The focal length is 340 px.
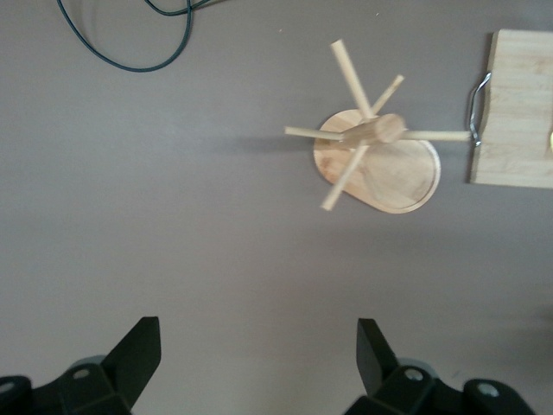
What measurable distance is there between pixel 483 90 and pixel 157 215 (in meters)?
0.583

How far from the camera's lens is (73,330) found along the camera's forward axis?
620mm

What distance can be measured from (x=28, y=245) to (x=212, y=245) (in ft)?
1.091

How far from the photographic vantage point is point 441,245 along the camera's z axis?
58.5 centimetres

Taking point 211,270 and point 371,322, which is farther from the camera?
point 211,270

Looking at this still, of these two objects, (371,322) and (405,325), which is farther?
(405,325)

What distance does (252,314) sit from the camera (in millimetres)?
609

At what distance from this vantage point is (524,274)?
1.935 ft

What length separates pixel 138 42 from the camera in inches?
21.32

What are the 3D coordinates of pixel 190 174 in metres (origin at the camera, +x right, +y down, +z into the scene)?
(-0.152, -0.063, 0.573)

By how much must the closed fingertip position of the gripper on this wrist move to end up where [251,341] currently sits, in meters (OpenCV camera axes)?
(-0.042, 0.179, 0.454)

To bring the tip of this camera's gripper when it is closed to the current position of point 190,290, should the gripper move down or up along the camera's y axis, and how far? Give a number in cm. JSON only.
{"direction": "down", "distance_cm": 8.0}

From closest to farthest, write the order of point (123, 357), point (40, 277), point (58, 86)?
point (123, 357), point (58, 86), point (40, 277)

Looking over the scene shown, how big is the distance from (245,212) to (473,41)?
46.2 cm

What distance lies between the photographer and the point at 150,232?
0.589m

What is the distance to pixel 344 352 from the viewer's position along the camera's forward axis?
61.8cm

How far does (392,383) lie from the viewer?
10.4 cm

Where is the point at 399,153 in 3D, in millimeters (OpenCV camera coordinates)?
(200, -96, 555)

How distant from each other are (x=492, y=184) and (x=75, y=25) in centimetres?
73.7

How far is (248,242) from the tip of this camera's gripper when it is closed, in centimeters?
42.7

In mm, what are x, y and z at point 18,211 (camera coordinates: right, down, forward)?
(-461, 0, 586)

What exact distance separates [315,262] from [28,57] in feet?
1.935

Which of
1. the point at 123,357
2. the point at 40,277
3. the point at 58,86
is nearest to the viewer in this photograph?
the point at 123,357

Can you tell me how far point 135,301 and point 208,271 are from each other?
0.149 metres

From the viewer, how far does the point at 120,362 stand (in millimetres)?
116

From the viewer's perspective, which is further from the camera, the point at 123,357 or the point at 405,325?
the point at 405,325

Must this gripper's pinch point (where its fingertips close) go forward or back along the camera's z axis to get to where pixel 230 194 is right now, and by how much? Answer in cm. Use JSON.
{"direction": "forward", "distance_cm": 41.3}
